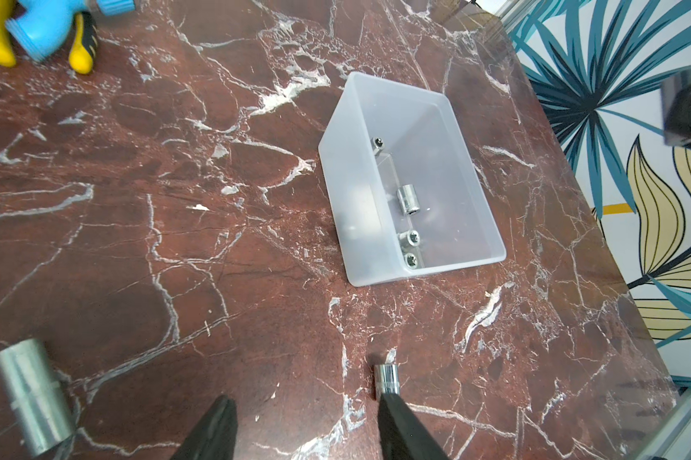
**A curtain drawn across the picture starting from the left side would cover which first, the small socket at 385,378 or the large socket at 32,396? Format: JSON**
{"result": "the large socket"}

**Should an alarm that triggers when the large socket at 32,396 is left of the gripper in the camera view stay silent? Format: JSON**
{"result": "no"}

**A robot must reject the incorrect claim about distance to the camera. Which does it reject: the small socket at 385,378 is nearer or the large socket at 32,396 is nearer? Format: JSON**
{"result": "the small socket is nearer"}

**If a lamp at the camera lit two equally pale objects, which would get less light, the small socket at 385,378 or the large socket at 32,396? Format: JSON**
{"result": "the small socket"}

